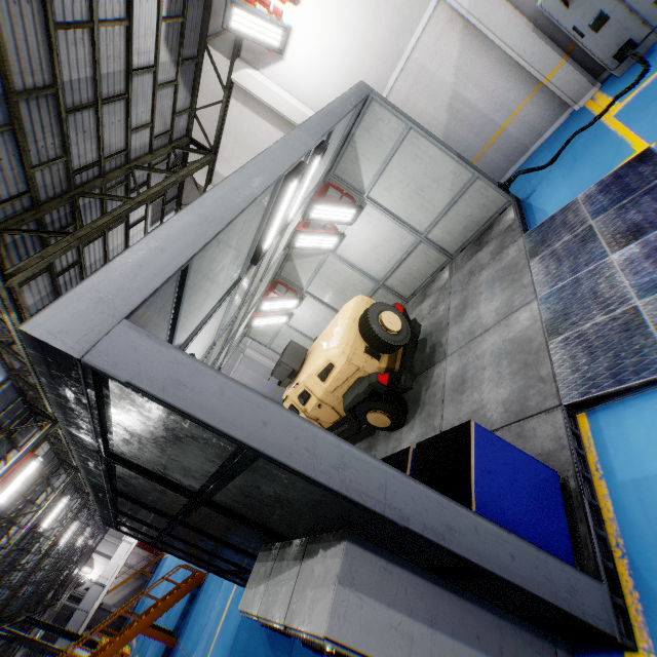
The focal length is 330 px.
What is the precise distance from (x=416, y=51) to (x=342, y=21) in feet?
6.35

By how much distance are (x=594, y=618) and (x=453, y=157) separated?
7768mm

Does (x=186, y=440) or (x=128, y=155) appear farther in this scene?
(x=128, y=155)

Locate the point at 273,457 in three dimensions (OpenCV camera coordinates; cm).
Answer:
(-32, 76, 194)

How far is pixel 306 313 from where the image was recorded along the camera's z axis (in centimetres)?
1218

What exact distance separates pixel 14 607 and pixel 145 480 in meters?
37.2

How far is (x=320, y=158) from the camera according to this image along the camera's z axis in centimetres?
533

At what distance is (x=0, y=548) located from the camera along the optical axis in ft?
53.6

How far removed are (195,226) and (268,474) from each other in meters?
1.99

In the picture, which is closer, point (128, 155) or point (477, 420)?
point (477, 420)

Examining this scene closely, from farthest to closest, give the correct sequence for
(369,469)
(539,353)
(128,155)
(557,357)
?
(128,155) → (539,353) → (557,357) → (369,469)

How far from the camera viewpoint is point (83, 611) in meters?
31.7

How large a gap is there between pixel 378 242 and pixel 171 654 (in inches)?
715

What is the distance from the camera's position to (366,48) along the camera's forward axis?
8148mm

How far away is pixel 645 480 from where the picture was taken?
2854 mm

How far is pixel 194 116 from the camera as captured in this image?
10500 mm

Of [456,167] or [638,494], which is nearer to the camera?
[638,494]

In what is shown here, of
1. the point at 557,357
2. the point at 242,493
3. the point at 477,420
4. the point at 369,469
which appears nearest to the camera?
the point at 369,469

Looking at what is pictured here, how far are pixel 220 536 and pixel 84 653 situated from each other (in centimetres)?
4281

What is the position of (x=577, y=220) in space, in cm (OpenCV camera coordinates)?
(405, -176, 534)

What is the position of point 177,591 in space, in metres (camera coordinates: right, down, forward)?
(-6.81, 11.85, 14.78)

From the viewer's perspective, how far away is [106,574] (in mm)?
33688

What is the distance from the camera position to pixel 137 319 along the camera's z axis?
232 cm
